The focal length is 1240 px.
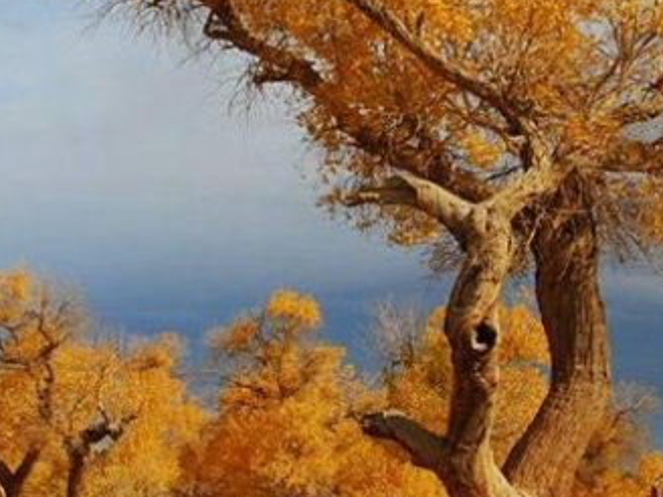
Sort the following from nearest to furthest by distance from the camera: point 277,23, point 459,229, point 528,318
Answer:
1. point 459,229
2. point 277,23
3. point 528,318

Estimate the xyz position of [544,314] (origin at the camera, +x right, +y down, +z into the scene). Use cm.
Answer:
(397, 121, 2353)

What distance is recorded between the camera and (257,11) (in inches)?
924

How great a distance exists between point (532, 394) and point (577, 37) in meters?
29.8

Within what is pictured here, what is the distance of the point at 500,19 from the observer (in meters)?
21.9

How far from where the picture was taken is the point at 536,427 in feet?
73.5

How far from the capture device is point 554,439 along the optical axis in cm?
2218

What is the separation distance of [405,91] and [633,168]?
4.55 meters

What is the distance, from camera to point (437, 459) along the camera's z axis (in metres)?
20.3

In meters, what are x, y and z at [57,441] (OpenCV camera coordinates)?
(-9.75, 6.87, 44.00)

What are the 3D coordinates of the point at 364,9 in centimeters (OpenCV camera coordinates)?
(57, -411, 2113)

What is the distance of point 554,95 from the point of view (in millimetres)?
22408

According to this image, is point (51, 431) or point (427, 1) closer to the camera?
point (427, 1)

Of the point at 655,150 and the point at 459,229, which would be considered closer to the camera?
the point at 459,229

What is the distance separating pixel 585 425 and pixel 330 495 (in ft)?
97.4

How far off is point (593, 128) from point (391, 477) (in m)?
31.5

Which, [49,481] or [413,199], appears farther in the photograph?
[49,481]

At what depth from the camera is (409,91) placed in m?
22.9

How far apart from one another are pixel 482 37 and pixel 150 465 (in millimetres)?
34016

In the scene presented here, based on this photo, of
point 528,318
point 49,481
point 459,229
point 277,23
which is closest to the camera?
point 459,229

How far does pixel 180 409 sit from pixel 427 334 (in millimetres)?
11778

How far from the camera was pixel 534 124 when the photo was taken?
72.8ft

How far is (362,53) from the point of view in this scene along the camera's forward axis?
22898mm
